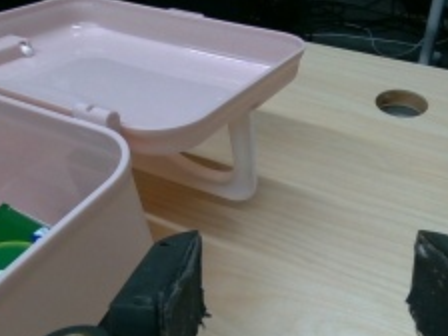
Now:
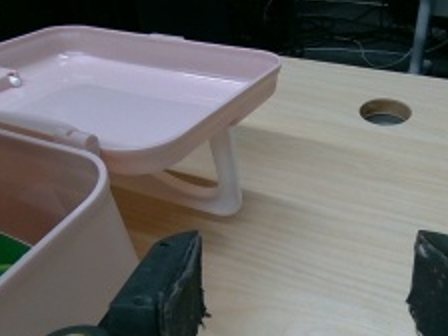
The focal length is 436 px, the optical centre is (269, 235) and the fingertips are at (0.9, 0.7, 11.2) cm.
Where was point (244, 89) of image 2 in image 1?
[267, 72]
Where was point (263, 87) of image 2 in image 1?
[285, 71]
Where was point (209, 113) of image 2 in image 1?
[231, 95]
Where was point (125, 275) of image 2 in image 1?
[133, 265]
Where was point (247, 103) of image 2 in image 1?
[268, 87]
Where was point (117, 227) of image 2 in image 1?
[135, 208]
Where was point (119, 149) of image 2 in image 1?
[139, 128]
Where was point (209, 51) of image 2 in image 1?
[230, 30]
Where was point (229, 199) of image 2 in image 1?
[243, 184]
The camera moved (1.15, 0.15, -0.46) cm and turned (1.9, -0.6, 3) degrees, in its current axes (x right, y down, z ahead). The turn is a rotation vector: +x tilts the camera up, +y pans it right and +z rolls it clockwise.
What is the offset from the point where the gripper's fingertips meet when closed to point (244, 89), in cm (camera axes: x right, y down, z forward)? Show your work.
Same point in image 1: (267, 72)
Lens distortion: small
Corrected for the turn = (267, 72) rotated by (-1.9, 0.6, -3) degrees = (264, 88)
Parallax in x = 264 - 244 = 20 px
Pixels from centre = 264 - 269 = -5 px
Depth = (focal length * move right - pixels from centre * move ahead) / parallax = (436 * 1.15 - (-5) * (-0.46)) / 20 = (501.4 - 2.3) / 20 = 499.1 / 20 = 25.0 cm
Right of the camera = (x - centre x) * depth / focal length = (244 - 269) * 25.0 / 436 = -1.4 cm
Down from the camera = (y - centre y) * depth / focal length = (89 - 235) * 25.0 / 436 = -8.4 cm
From the fingertips = (right, down, depth) - fingertips = (-1.4, -8.4, 25.0) - (0.9, 0.7, 11.2) = (-2.3, -9.1, 13.8) cm
If I closed now, would that point be between the fingertips? no
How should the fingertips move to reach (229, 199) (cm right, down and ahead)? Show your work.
Same point in image 1: (243, 184)
Lens distortion: small
Corrected for the turn = (243, 184) rotated by (-1.9, 0.6, -3) degrees = (245, 200)
Parallax in x = 245 - 229 = 16 px
Pixels from centre = 245 - 269 = -24 px
Depth = (focal length * move right - pixels from centre * move ahead) / parallax = (436 * 1.15 - (-24) * (-0.46)) / 16 = (501.4 - 11.04) / 16 = 490.36 / 16 = 30.6 cm
Right of the camera = (x - centre x) * depth / focal length = (229 - 269) * 30.6 / 436 = -2.8 cm
Down from the camera = (y - centre y) * depth / focal length = (199 - 235) * 30.6 / 436 = -2.5 cm
From the fingertips = (right, down, depth) - fingertips = (-2.8, -2.5, 30.6) - (0.9, 0.7, 11.2) = (-3.7, -3.2, 19.4) cm
If I closed now, would that point be between the fingertips? no
